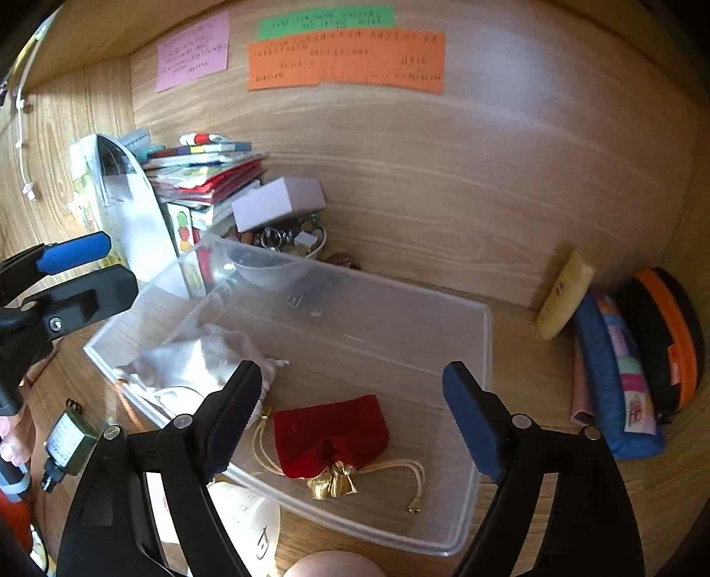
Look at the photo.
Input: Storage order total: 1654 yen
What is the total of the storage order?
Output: The storage order total is 1654 yen.
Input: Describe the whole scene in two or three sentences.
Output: A clear open bin holding two small pouches sits on a wood-grain surface, with black gripper fingers reaching in from the bottom of the view. A stack of books and papers and a pale box are behind it on the left, and a yellowish tube and zippered cases lie on the right. Colored paper notes are stuck to the wood-grain panel at the back.
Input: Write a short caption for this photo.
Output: A robot gripper reaches toward a bin of small pouches on a cluttered desk.
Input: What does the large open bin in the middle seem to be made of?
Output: Clear plastic
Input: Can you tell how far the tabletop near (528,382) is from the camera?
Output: About 212mm from the camera.
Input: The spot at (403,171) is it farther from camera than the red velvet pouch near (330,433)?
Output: Yep.
